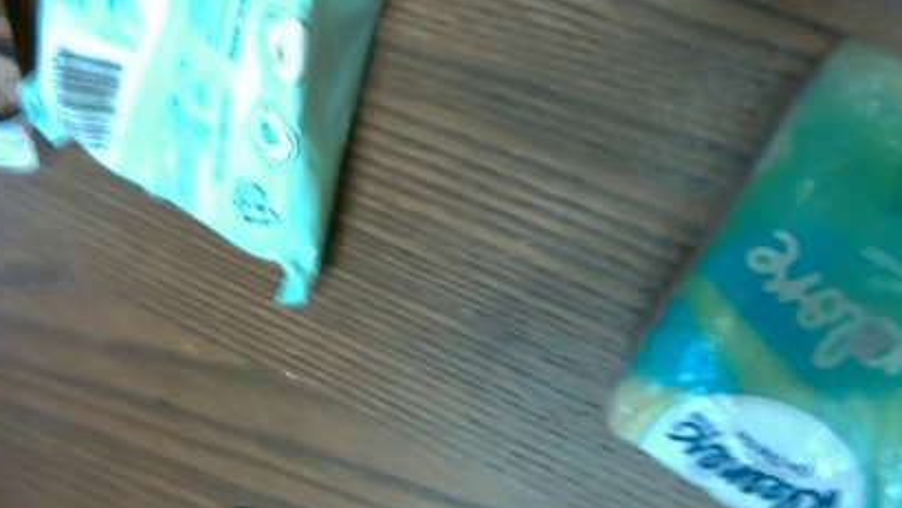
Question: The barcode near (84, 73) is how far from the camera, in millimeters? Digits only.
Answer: 146

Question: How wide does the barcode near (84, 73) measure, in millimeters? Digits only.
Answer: 12

